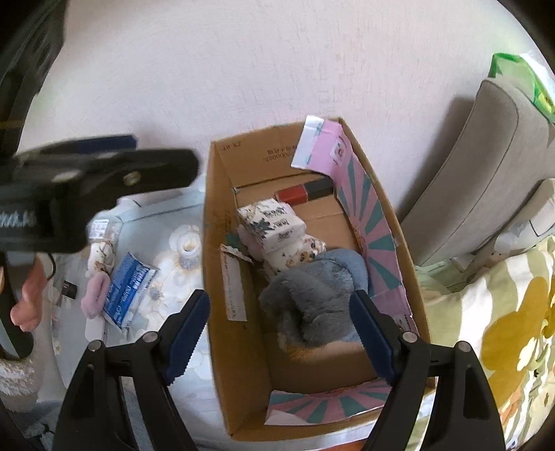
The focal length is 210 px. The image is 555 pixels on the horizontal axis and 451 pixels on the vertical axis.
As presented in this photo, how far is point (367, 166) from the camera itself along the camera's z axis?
0.194 meters

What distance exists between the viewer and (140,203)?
323 mm

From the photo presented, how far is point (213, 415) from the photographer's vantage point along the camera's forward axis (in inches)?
7.26

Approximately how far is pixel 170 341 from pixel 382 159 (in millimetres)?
362

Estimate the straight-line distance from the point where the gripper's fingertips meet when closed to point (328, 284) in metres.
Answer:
0.059

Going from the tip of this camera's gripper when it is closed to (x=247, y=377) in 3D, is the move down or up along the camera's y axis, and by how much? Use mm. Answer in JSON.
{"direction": "down", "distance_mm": 86}

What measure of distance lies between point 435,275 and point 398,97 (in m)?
0.394

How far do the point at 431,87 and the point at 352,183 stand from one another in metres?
0.197

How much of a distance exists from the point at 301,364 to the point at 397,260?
146mm

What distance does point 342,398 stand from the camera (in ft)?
0.479

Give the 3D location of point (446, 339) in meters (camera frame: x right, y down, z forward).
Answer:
(0.285, 0.174, 0.242)

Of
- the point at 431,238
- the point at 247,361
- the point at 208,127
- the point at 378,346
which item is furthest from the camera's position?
the point at 431,238

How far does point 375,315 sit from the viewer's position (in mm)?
83

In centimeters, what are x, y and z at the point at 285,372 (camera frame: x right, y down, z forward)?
(0.9, 14.8, 19.7)

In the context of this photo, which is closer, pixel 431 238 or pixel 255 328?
pixel 255 328

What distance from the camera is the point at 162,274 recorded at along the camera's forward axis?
276 mm

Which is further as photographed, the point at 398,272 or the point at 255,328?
the point at 255,328

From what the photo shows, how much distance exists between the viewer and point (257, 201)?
0.297m

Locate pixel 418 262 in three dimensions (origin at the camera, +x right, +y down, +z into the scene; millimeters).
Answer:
(315, 59, 399)

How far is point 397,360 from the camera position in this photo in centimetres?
6.0

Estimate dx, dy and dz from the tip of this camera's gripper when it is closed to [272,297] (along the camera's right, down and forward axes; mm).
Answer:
(-5, 13, 37)

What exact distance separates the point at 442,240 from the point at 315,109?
0.315 metres

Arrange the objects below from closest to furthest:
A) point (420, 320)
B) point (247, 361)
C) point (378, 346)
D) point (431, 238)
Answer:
1. point (378, 346)
2. point (420, 320)
3. point (247, 361)
4. point (431, 238)

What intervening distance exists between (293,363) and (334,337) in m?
0.102

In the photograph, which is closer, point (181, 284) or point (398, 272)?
point (398, 272)

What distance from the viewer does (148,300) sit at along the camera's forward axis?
0.261 metres

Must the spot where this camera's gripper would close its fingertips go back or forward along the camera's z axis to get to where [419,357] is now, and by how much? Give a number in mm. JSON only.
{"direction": "back", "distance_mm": 74}
